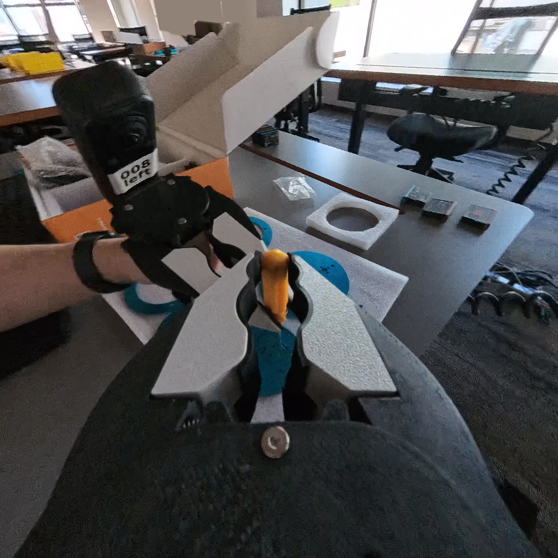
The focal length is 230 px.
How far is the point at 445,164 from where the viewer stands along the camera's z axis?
209.0cm

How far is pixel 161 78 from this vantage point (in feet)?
1.827

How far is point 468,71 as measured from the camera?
954 millimetres

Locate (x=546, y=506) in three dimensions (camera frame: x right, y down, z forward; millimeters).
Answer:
(738, 628, 645)

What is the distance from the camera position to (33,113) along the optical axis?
956 millimetres

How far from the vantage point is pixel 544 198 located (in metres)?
1.638

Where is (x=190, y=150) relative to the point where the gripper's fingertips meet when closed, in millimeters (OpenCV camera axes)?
(-186, -257, 342)

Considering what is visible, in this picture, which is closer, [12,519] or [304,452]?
[304,452]

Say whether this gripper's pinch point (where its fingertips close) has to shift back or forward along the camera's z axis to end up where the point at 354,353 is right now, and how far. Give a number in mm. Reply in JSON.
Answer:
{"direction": "back", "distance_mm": 79}

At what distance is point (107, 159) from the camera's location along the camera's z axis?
0.141 metres

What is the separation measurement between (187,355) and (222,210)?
0.153m

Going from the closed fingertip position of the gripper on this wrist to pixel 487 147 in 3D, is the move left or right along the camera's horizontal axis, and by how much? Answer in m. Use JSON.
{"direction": "right", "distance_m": 1.216}

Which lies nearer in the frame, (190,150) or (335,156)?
(190,150)

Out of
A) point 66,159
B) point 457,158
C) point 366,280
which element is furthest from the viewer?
point 457,158

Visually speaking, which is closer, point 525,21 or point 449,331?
point 449,331

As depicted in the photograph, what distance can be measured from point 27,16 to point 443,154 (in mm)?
8025

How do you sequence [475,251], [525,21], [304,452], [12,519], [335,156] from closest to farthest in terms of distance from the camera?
[304,452] → [12,519] → [475,251] → [335,156] → [525,21]

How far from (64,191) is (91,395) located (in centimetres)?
36.8

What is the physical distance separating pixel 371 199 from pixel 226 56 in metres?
0.562

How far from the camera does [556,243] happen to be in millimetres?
1342

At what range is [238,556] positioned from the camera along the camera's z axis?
0.121 ft

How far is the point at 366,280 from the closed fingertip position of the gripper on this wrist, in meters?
0.201

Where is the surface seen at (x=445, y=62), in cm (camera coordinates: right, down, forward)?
(81.8, -106.6, 115.1)

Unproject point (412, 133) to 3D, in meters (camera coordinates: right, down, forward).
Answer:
(0.784, -0.854, 1.371)

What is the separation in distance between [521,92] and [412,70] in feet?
1.426

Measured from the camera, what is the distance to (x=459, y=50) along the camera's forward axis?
4.524 ft

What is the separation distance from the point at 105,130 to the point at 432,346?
118.0 centimetres
